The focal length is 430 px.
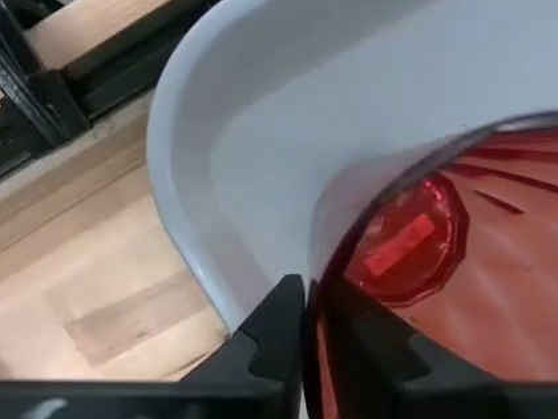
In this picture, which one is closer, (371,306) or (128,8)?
(371,306)

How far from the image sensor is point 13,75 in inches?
5.98

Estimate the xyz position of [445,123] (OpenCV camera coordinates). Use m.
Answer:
(0.071, -0.037, 0.183)

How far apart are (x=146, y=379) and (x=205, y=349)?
1.26 inches

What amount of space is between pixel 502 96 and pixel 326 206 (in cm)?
8.8

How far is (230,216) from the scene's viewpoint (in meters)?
0.187

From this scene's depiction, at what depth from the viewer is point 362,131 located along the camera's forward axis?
18.3 cm

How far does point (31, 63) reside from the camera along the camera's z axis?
153mm

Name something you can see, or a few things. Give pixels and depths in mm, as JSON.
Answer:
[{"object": "clamp", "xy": [8, 57], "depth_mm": 150}]

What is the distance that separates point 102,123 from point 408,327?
0.154m

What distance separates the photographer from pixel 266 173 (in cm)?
18.4

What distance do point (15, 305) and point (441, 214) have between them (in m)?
0.192

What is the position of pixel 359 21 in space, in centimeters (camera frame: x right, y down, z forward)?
(3.0, -7.0, 16.3)

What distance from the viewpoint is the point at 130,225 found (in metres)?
0.187

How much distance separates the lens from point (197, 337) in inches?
7.77

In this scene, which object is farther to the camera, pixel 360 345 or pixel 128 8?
pixel 128 8

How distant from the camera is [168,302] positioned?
19.4 centimetres

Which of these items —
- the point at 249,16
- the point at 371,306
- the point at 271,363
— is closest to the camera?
the point at 271,363
